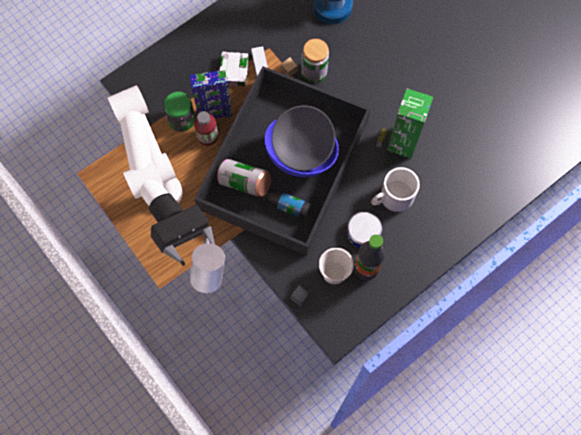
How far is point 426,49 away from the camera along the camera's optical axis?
225.2 cm

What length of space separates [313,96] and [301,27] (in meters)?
0.230

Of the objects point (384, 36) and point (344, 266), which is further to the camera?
point (384, 36)

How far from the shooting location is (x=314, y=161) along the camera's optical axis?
2.078 m

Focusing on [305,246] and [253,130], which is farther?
[253,130]

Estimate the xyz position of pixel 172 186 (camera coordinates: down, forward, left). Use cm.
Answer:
(-7.7, 206.5, 29.0)

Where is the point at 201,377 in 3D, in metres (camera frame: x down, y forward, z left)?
(0.554, 2.896, 0.309)

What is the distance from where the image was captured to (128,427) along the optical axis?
2.840 meters

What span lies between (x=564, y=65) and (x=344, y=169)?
0.677m

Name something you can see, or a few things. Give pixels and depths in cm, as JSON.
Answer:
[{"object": "can", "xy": [243, 178], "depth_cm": 203.0}, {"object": "block", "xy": [300, 295], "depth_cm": 199.5}]

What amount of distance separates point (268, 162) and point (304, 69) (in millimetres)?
262

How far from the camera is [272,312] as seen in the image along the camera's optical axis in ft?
9.750

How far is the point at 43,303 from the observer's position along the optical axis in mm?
2978

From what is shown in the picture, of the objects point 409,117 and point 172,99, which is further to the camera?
point 172,99

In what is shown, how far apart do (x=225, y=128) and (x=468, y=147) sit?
0.631 meters

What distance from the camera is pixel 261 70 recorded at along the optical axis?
84.41 inches

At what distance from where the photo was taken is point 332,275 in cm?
204.2

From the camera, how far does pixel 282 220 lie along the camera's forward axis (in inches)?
82.21
